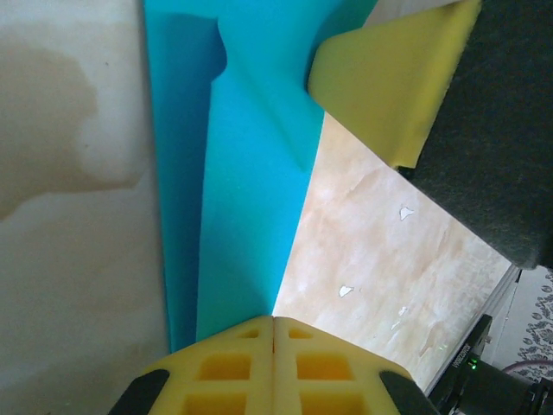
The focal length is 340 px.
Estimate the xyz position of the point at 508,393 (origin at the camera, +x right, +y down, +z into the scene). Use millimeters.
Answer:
(246, 190, 348)

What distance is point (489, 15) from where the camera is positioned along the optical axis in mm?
60

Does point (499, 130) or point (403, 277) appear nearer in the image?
point (499, 130)

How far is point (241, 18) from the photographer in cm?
7.2

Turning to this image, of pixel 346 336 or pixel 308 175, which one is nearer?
pixel 308 175

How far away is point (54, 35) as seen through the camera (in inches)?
2.07

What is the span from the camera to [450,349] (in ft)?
1.144

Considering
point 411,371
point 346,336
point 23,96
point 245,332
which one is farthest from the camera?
point 411,371

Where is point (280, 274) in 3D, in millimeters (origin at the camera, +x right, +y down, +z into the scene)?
(3, 20, 106)

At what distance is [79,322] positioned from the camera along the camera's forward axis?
6.8cm

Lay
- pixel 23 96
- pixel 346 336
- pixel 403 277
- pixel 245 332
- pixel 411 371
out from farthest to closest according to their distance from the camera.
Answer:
pixel 411 371
pixel 403 277
pixel 346 336
pixel 245 332
pixel 23 96

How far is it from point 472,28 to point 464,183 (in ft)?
0.095

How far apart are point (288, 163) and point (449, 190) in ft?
0.135

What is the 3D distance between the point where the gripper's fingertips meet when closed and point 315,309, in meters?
0.042

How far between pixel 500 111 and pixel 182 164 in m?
0.064

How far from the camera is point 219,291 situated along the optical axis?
0.089 meters

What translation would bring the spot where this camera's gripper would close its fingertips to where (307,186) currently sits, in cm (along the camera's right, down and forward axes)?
(1.0, -4.1, 0.9)

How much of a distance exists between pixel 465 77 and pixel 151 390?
8.1cm

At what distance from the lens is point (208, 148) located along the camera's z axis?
0.248ft

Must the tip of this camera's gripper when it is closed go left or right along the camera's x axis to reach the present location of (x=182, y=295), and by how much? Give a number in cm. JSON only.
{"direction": "left", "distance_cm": 2.2}

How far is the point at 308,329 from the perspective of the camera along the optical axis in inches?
3.22

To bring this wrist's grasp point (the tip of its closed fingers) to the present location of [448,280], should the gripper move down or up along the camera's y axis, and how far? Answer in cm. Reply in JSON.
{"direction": "down", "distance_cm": 2.0}

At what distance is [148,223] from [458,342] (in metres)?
0.404

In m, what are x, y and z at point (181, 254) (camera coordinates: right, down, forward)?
(-0.021, 0.010, 0.079)

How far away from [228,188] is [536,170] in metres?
0.064

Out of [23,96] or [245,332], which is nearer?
[23,96]

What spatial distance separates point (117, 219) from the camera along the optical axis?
0.222 ft
